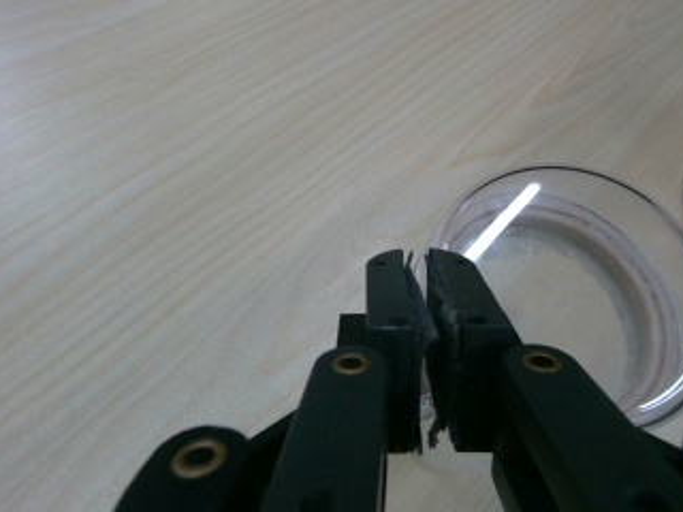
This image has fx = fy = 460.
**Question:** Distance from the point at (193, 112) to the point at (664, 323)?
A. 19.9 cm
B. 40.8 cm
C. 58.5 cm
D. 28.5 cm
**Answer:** D

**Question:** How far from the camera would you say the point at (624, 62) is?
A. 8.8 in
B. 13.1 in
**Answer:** B

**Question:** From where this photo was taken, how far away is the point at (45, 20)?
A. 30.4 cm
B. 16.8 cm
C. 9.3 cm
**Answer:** A

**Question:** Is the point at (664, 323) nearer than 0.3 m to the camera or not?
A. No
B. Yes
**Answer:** B

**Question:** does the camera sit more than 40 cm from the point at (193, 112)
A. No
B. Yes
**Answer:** A

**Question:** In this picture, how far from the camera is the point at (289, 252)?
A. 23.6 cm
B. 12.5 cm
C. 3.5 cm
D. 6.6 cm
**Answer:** A

